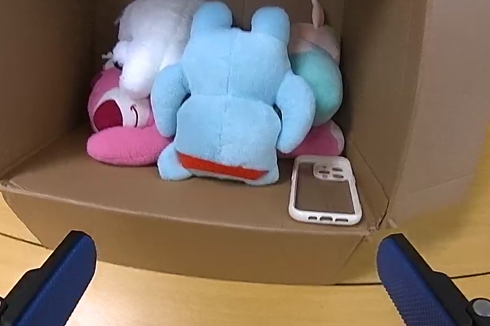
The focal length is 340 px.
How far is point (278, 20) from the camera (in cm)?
37.1
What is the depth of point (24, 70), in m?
0.377
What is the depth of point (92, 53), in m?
0.568
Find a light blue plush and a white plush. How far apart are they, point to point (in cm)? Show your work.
Light blue plush: pixel (219, 99), depth ≈ 35.6 cm
White plush: pixel (155, 23), depth ≈ 42.0 cm
Offset across the image ≈ 14.2 cm
Depth offset = 42.0 - 35.6 = 6.4 cm
Straight-line distance = √(offset across the image² + depth offset²) = √(14.2² + 6.4²) = 15.6 cm
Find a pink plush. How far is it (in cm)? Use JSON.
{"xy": [124, 137], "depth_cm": 41.2}
